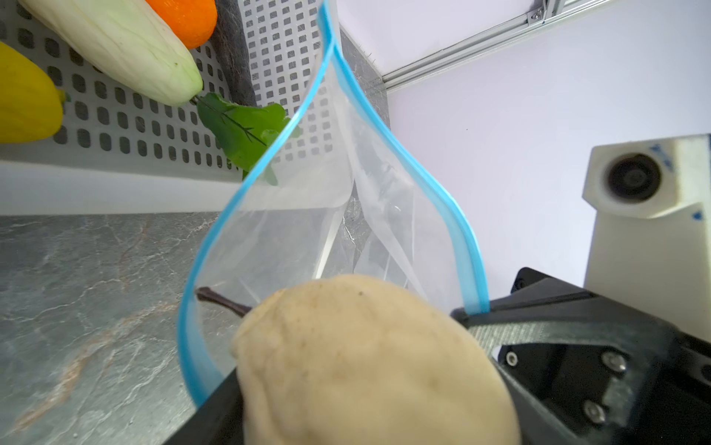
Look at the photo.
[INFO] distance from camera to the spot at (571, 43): 21.7 inches
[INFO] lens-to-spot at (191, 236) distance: 8.0 inches
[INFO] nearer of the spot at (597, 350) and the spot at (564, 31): the spot at (597, 350)
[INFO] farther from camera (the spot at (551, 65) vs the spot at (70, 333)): the spot at (551, 65)
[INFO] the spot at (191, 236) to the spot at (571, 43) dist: 31.2 inches
